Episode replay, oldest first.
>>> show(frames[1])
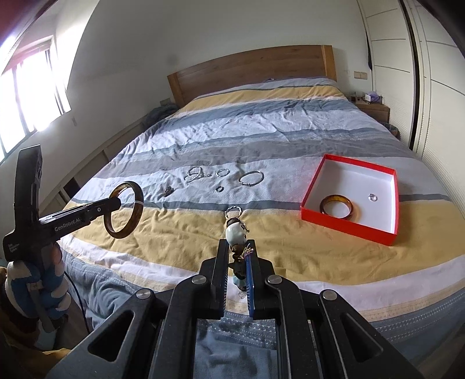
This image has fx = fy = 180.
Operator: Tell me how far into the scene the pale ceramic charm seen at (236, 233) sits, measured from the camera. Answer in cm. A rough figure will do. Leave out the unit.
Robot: 11
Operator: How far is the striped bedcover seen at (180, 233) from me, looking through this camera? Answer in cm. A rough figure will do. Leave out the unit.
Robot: 39
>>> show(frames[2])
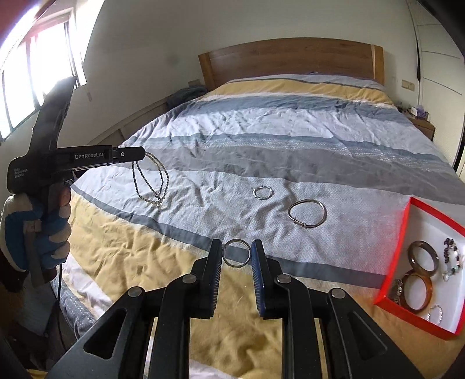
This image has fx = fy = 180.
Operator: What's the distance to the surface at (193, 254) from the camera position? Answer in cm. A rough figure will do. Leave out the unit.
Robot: 28
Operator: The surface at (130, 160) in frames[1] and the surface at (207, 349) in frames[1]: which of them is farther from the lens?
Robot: surface at (130, 160) in frames[1]
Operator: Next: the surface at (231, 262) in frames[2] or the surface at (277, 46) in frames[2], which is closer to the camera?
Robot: surface at (231, 262) in frames[2]
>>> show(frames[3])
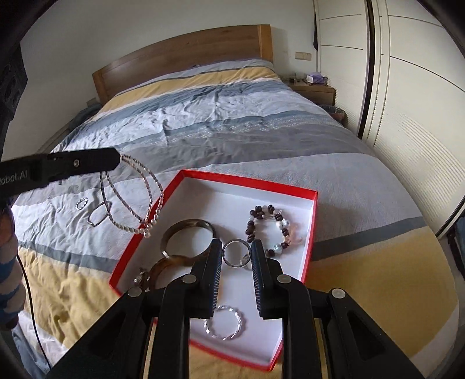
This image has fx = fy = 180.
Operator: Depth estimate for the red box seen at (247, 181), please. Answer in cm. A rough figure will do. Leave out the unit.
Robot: 24
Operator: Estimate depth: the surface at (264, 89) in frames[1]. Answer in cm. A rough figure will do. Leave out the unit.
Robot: 135
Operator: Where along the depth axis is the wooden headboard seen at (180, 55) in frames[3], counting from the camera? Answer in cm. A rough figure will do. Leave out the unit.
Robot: 120
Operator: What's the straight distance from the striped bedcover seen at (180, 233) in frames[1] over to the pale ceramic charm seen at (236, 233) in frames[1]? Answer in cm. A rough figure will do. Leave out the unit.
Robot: 31
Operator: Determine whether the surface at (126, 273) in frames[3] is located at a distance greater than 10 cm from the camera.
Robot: Yes
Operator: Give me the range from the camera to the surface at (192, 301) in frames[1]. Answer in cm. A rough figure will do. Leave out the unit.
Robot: 6
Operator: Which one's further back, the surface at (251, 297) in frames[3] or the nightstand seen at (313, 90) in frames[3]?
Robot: nightstand seen at (313, 90) in frames[3]
